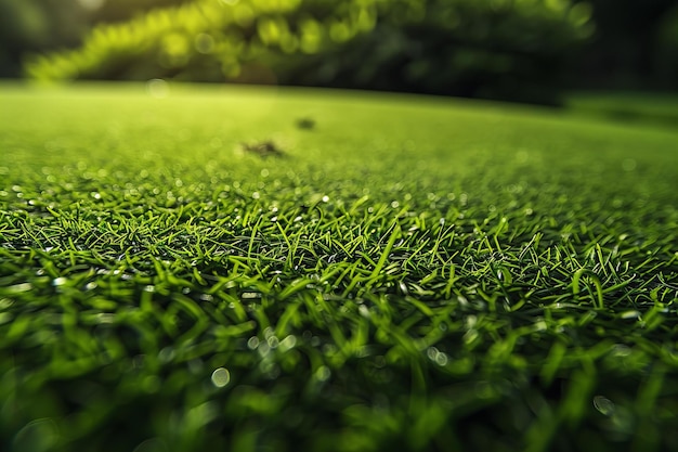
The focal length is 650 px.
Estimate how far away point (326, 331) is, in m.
0.365
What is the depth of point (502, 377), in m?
0.344
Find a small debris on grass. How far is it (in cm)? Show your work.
Location: (263, 149)
Edge pixels: (242, 145), (283, 152)
Apparent size = √((283 - 242)² + (152 - 145)²) = 42 px
True size ≈ 4.5 cm
Distance = focal length · true size / apparent size = 650 · 4.5 / 42 = 69.6 cm
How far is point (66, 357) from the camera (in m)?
0.338
